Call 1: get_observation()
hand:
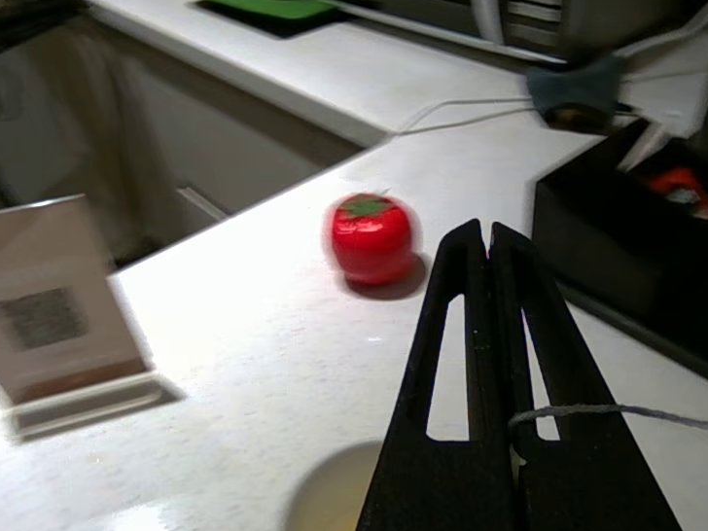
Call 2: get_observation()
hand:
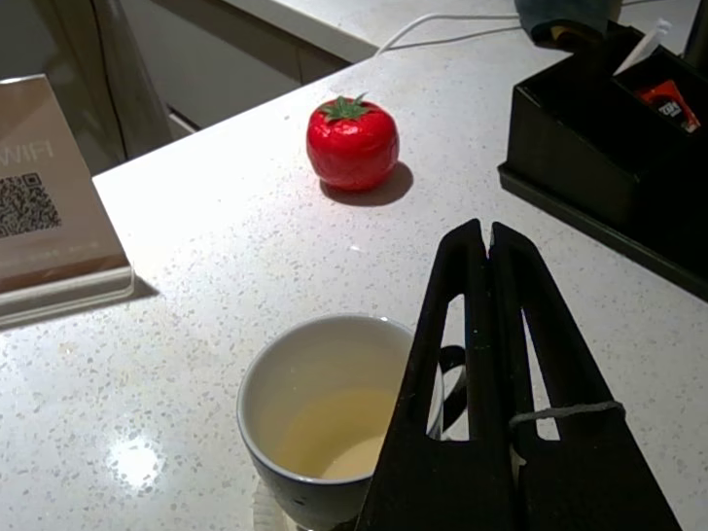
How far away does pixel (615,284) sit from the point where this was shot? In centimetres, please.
Its depth is about 43.9 cm.

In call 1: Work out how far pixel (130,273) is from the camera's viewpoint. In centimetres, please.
It's about 59.5 cm away.

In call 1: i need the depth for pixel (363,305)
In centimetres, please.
Its depth is about 52.8 cm.

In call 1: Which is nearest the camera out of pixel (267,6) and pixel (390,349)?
Pixel (390,349), I think.

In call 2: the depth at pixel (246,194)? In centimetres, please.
Roughly 55.7 cm.

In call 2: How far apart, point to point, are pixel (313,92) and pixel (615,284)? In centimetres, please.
38.4 cm or so.

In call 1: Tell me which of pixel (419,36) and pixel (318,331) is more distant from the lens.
Pixel (419,36) is the more distant one.

